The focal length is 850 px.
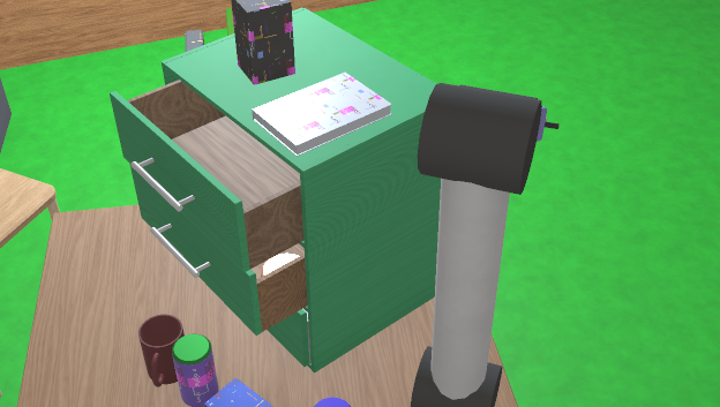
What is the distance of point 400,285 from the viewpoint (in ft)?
5.097

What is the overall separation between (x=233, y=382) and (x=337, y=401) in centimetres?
25.6

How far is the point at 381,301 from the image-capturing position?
1.537 meters

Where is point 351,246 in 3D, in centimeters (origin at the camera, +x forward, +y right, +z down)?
(139.2, -1.4, 7.0)

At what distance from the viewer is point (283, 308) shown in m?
1.382

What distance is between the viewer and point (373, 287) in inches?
58.94

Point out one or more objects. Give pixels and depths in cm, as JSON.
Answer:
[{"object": "box", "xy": [263, 34], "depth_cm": 135.6}, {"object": "mug", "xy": [160, 355], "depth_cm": 144.1}, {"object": "can", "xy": [195, 369], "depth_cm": 138.4}]

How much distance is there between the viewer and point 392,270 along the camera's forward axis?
4.956 feet

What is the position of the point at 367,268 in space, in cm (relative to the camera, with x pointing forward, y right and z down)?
(145.4, 1.3, 11.0)

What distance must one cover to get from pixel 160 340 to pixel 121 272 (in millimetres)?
247

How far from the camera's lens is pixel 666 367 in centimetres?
243.9

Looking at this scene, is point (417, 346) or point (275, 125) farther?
point (417, 346)

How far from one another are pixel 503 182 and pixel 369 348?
700 millimetres

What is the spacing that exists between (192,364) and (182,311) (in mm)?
263

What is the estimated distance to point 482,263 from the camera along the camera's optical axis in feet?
3.462

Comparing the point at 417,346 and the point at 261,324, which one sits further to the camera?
the point at 417,346

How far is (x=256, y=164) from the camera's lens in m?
1.476
